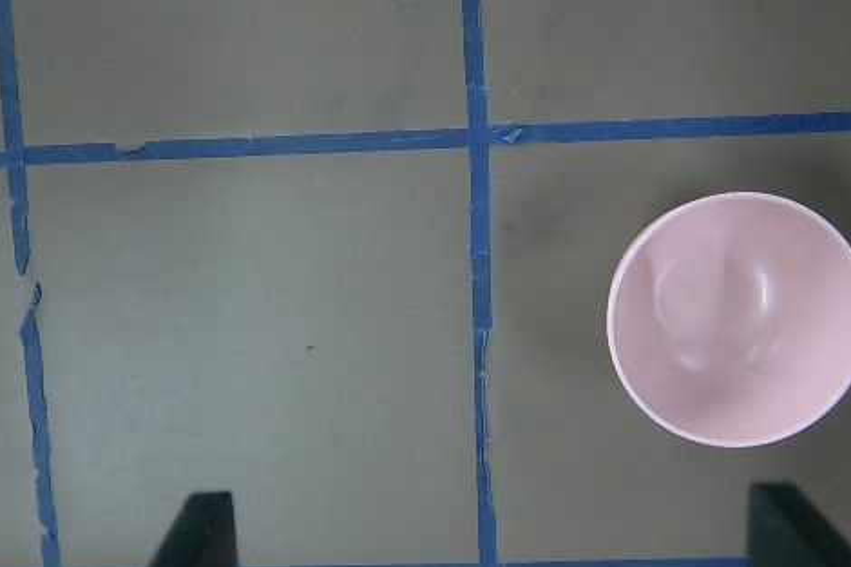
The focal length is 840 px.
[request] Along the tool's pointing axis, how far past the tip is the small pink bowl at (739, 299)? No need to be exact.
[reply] Approximately 11 inches.
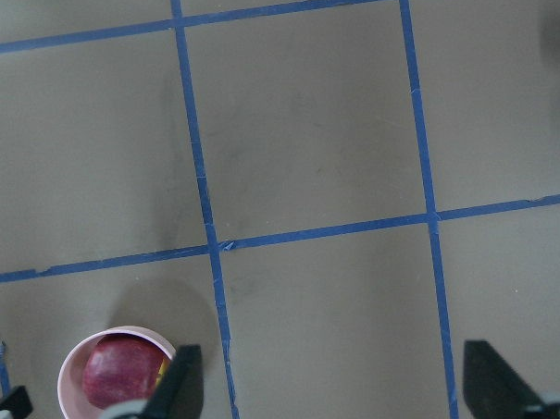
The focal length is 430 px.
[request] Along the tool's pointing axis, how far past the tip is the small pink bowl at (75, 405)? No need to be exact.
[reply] Approximately 9 inches.
